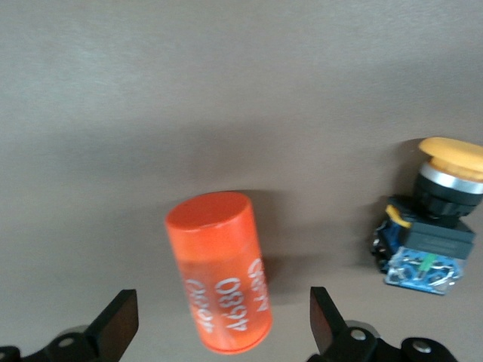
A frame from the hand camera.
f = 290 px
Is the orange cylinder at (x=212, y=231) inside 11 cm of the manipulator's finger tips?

Yes

